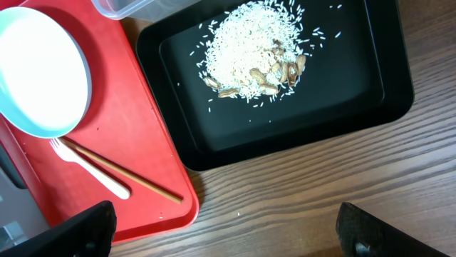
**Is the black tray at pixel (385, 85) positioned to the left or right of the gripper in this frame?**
Right for the black tray at pixel (385, 85).

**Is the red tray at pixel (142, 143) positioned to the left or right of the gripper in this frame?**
Left for the red tray at pixel (142, 143).

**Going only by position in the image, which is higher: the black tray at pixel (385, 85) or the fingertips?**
In the image, the black tray at pixel (385, 85) appears higher than the fingertips.

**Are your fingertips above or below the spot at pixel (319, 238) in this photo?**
The fingertips appear above the spot at pixel (319, 238) in the photo.

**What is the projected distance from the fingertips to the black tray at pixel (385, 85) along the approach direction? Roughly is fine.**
Approximately 19 centimetres.

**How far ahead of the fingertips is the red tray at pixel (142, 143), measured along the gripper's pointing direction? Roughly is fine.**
24 centimetres in the pointing direction.

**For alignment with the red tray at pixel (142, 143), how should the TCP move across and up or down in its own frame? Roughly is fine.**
The gripper should go 13 centimetres left and 9 centimetres down.

